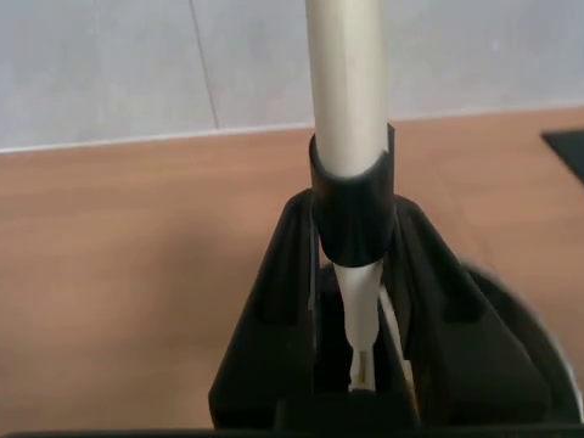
Estimate, in the real 3D scene, the distance from the spot at pixel <535, 175> to the spot at pixel <511, 26>. Measure in inches. Answer in JSON.
Answer: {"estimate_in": 9.4}
Estimate the camera's range to the spot at pixel <535, 175>. Measure in inches. Answer in JSON.
Answer: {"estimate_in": 21.6}
For this image, determine the depth of the spot at pixel <478, 127>. Measure in inches. Answer in JSON.
Answer: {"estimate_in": 24.7}
Given 40 inches, is the spot at pixel <511, 26> nearer the camera than that? Answer in JSON.
Answer: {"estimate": true}
Compute the depth of the spot at pixel <215, 252> in camera coordinates. Measure in inches. Answer in JSON.
Answer: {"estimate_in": 18.1}
Does the spot at pixel <218, 78> fall at a range of less than 11 inches from the camera? Answer in JSON.
Answer: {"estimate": false}
50 inches — is the spot at pixel <133, 186> closer than that to the camera? Answer in JSON.
Answer: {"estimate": true}
